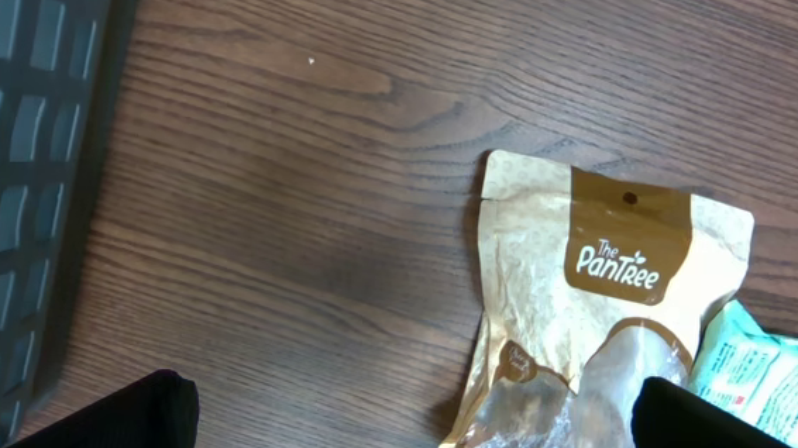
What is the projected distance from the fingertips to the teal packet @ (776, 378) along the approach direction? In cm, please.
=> Approx. 11.2 cm.
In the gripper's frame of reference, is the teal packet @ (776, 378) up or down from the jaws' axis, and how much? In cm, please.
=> Down 10.1 cm.
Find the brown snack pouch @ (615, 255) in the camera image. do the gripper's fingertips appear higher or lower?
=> Lower.
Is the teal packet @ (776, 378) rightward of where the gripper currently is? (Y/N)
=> Y.
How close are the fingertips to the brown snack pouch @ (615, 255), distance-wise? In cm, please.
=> Approx. 16.9 cm.
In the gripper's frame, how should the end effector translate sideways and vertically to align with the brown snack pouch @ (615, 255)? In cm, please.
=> Right 10.3 cm, down 3.6 cm.
